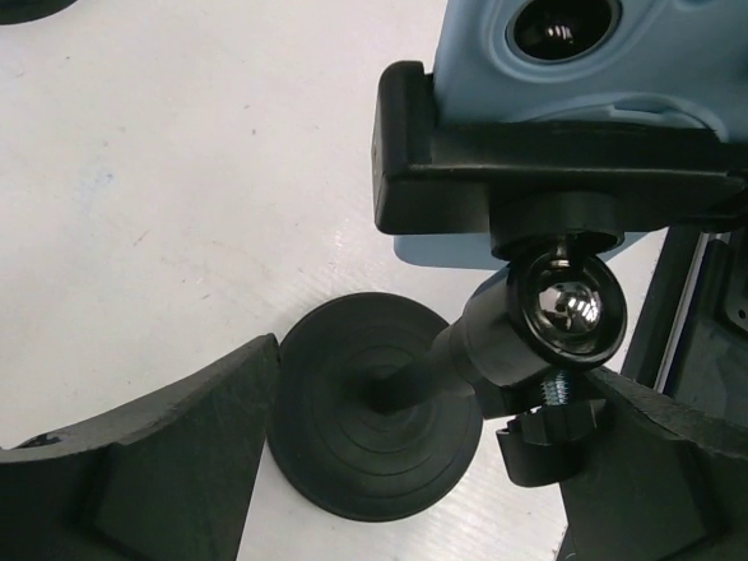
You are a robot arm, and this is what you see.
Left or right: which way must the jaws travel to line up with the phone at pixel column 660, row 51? Right
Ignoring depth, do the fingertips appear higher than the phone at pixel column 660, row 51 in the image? No
